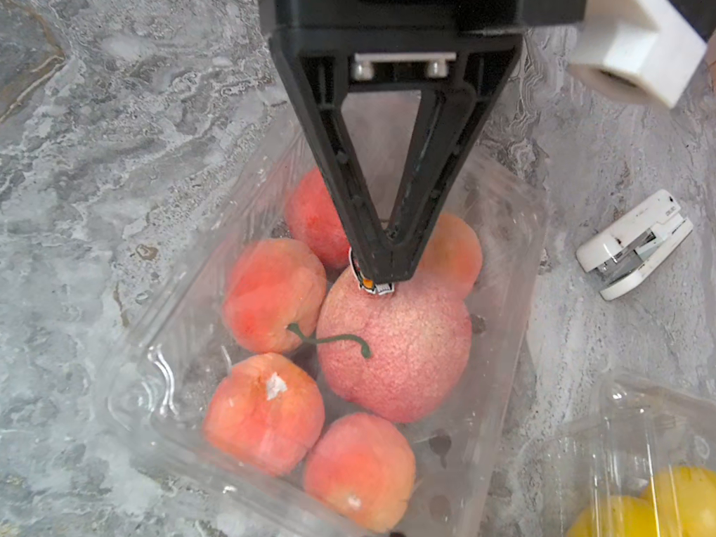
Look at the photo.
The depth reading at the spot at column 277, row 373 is 18 cm.
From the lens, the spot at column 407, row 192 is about 16 cm away.
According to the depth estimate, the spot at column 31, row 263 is 21 cm from the camera.
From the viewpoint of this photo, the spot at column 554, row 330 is 29 cm away.
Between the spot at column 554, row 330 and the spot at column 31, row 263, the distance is 28 cm.
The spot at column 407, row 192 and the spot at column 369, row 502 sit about 11 cm from each other.
